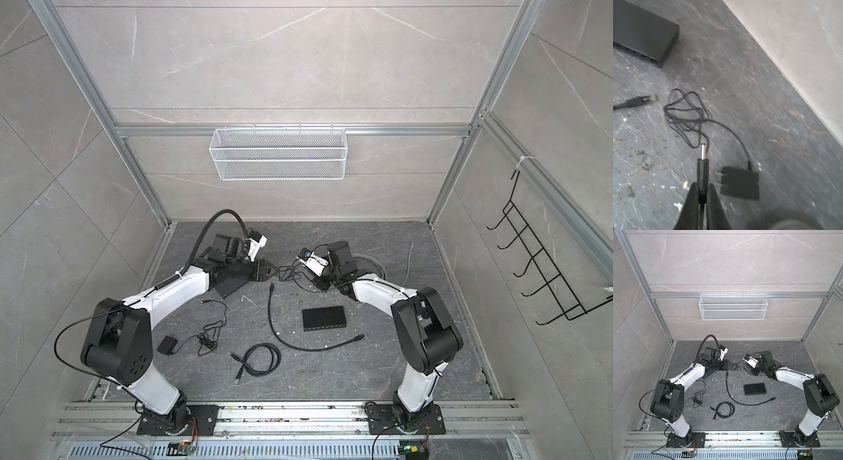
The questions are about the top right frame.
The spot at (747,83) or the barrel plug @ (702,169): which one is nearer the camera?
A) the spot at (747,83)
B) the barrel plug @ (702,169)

B)

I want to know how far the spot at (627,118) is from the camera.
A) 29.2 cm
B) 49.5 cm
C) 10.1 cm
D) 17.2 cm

D)

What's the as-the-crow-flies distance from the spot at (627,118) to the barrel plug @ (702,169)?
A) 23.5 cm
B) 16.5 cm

B)

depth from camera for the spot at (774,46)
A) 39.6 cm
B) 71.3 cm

A)

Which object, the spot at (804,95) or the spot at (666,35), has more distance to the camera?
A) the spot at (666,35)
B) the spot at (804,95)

B)

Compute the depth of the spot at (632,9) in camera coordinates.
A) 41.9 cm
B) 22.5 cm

B)

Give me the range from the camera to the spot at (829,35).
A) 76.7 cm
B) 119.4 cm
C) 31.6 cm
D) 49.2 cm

C)

